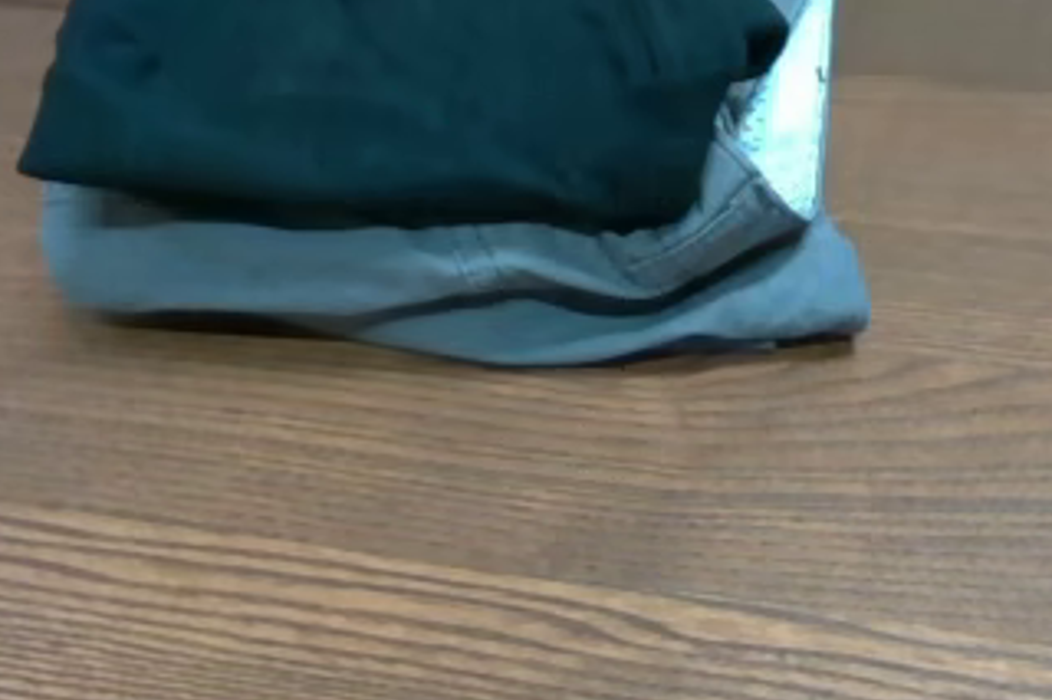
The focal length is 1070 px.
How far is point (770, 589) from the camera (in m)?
0.282
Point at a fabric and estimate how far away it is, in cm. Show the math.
Position in the image: (356, 50)
Opposite edges: (57, 55), (774, 55)
Apparent span = 774 - 57 = 717 px
Physical span ≈ 21.6 cm
Distance = focal length * physical span / apparent span = 1070 * 21.6 / 717 = 32.2 cm
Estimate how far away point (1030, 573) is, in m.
0.287
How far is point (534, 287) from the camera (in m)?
0.330
